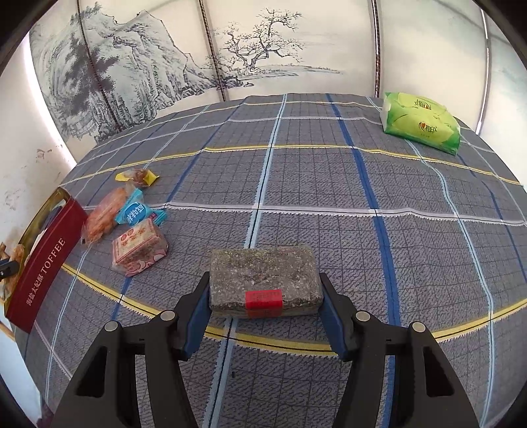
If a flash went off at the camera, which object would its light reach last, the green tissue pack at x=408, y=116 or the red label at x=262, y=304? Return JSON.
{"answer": "the green tissue pack"}
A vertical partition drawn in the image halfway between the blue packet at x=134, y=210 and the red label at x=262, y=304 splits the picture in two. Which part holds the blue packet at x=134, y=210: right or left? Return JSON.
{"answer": "left"}
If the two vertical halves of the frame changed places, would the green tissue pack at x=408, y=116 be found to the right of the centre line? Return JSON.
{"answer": "no"}
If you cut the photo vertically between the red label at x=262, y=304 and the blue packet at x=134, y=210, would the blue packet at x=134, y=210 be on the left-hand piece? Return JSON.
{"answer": "yes"}
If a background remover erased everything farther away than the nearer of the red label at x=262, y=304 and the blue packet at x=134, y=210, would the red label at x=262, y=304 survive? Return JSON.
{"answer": "yes"}
